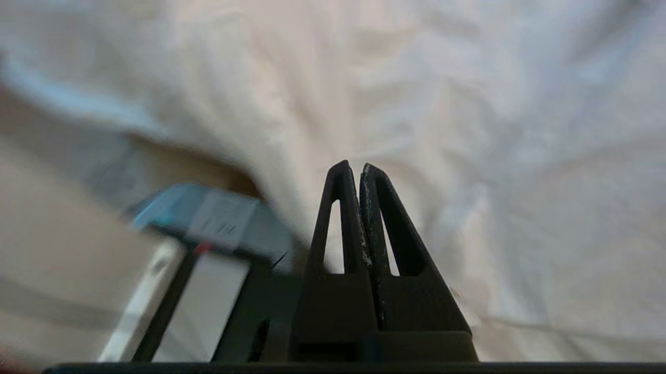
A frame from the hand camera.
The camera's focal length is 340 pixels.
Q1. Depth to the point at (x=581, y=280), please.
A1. 24.9 cm.

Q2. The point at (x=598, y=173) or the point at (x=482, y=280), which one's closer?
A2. The point at (x=598, y=173) sits closer.

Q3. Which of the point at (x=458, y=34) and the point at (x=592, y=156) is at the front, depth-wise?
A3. Closer: the point at (x=592, y=156)

